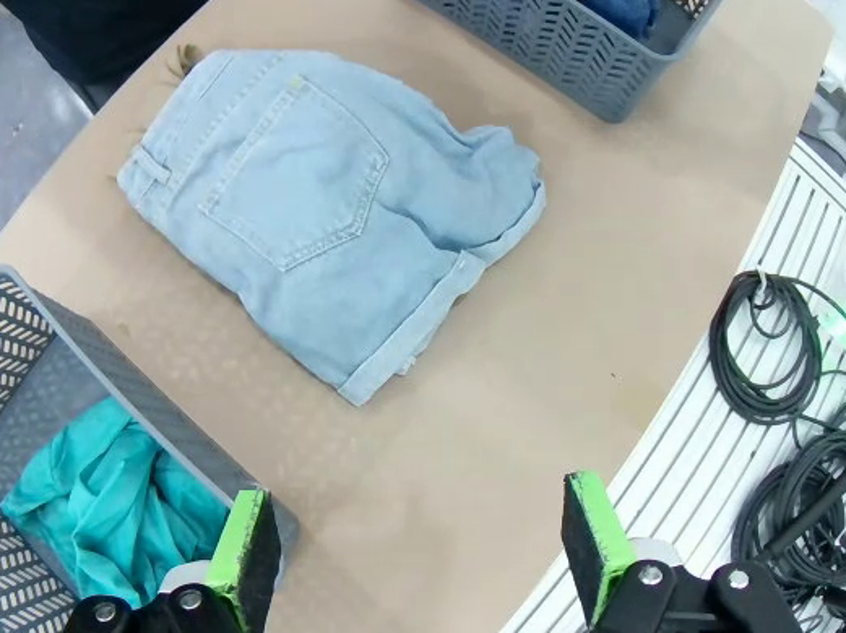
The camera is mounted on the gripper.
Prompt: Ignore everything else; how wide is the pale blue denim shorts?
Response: 20.7 cm

